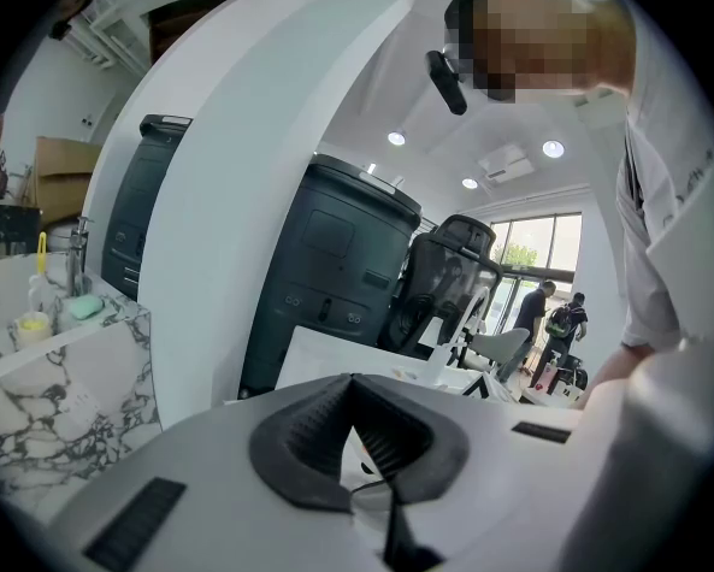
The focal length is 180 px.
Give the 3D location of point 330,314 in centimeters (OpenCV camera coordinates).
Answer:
(-9.2, 10.2, 62.6)

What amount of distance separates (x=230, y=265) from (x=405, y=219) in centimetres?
59.2

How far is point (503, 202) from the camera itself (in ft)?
15.025

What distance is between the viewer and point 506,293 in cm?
471.3

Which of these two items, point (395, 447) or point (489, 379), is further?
point (489, 379)

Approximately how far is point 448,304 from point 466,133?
5405mm

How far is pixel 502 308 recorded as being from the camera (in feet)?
15.340

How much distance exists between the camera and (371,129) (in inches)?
175.24

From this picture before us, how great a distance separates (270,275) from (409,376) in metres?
0.543

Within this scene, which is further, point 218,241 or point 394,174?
point 394,174

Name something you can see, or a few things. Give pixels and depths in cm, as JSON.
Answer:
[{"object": "white chair", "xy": [499, 342], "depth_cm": 96.9}, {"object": "wide white column", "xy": [213, 222], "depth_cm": 24.3}]

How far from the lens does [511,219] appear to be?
191.66 inches

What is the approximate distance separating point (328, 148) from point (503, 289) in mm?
6954

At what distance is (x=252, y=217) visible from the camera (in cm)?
27.3

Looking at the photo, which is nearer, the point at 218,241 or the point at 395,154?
the point at 218,241

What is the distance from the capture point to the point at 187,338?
10.22 inches

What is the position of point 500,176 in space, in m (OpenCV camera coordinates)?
(4.217, -3.196, 4.090)

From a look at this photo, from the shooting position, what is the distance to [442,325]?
0.874m
